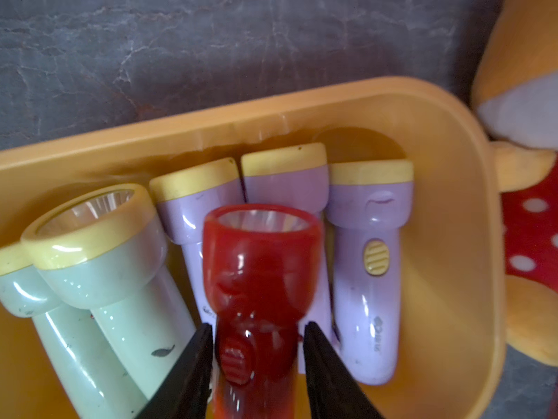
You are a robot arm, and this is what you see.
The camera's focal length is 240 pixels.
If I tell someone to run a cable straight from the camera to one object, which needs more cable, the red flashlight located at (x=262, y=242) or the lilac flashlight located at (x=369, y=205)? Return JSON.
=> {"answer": "the lilac flashlight"}
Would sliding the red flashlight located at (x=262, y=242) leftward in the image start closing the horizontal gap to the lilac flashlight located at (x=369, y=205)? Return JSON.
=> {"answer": "no"}
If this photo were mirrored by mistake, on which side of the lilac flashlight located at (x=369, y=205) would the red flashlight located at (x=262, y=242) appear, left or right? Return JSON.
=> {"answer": "right"}
